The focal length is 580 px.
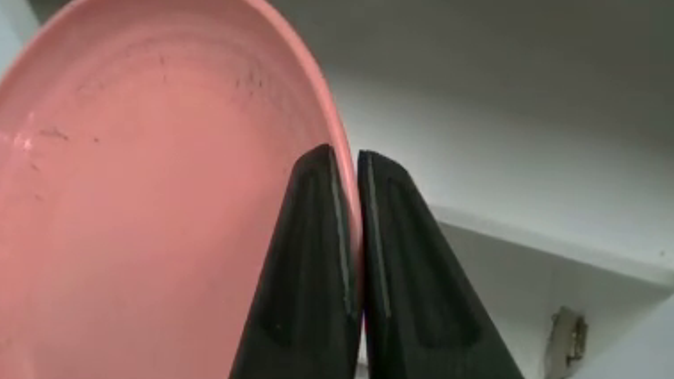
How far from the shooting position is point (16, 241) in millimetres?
186

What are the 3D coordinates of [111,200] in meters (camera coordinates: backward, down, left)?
(-0.172, 0.003, 0.068)

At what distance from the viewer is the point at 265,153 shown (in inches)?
5.63

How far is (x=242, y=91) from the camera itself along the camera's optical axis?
148mm

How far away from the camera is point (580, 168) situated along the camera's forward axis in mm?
366

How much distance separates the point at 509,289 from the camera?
0.584 m

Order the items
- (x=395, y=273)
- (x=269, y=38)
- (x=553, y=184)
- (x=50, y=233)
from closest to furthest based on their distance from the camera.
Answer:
(x=395, y=273) < (x=269, y=38) < (x=50, y=233) < (x=553, y=184)

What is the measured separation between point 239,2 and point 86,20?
0.057m

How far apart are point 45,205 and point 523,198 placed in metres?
0.266

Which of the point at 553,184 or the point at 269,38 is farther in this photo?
the point at 553,184

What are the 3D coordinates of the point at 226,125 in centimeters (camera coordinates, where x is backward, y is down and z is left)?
(-15.1, -1.6, 2.9)

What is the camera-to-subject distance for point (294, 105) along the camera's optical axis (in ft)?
0.452

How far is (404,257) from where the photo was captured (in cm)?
9.6

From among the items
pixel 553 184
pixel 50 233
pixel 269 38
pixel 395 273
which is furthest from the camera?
pixel 553 184

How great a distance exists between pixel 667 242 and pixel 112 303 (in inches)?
11.91

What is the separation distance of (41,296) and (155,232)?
5.1cm

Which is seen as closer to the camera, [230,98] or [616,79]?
[230,98]

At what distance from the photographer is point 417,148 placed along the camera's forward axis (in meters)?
0.370

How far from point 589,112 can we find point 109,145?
1.065 feet

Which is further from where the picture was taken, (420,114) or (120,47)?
(420,114)

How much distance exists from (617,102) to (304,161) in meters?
0.349

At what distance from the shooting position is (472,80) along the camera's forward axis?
1.336 feet

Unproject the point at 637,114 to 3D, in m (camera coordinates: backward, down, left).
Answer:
(-0.393, -0.049, -0.198)
